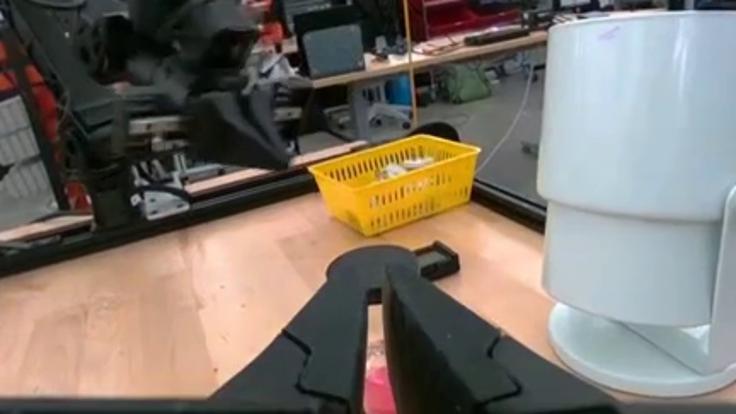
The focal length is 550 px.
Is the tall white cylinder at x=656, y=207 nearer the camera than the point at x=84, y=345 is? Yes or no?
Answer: Yes
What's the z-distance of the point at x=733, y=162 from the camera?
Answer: 26.6 cm
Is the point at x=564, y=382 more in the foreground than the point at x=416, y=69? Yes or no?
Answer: Yes
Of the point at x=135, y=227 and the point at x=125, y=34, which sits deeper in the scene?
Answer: The point at x=135, y=227
